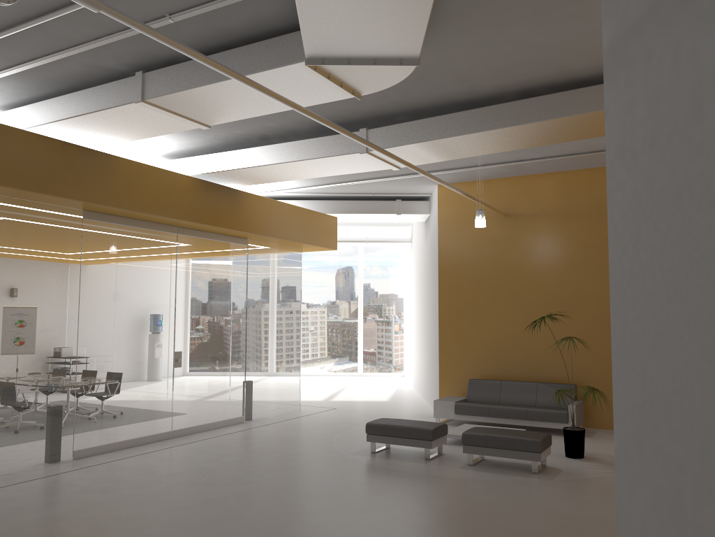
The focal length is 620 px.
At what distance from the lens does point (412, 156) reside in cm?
836

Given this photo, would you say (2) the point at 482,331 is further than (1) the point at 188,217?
Yes

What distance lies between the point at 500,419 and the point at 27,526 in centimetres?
718

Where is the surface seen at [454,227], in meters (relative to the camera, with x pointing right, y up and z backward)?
(1.88, 0.80, -12.06)

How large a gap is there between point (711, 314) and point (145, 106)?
573 centimetres

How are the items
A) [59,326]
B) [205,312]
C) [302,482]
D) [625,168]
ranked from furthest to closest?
[205,312], [59,326], [302,482], [625,168]

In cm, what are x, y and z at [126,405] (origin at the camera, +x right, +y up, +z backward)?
(-329, -195, -881)

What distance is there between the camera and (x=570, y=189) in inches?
434

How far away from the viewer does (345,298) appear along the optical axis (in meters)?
20.2

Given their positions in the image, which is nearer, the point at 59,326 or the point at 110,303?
the point at 59,326

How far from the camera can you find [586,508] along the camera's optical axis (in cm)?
606

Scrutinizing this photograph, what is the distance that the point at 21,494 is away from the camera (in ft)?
21.2

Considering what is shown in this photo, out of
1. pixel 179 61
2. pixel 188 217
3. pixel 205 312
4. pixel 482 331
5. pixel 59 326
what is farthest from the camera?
pixel 482 331

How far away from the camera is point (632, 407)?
372 centimetres

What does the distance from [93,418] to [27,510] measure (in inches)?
96.2

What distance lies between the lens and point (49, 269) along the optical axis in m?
7.86

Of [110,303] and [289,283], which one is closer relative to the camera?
[110,303]

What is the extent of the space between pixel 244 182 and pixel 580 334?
6.30 metres

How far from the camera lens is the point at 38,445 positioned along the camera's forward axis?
764cm

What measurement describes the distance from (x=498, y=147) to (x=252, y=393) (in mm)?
6237

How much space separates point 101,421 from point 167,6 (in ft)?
18.6

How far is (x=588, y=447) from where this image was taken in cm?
895

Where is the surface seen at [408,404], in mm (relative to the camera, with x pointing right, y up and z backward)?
(1099, -2948, -13442)
